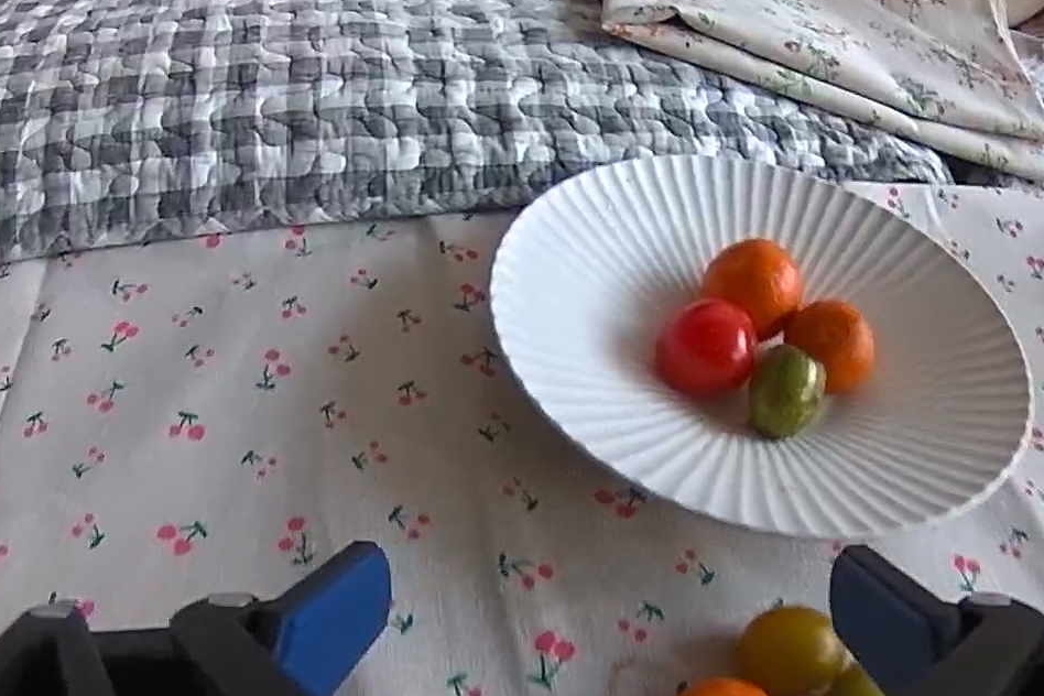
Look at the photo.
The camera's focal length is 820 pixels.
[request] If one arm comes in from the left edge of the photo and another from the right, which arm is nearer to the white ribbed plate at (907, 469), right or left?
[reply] right
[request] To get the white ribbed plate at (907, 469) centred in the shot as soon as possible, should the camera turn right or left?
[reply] right
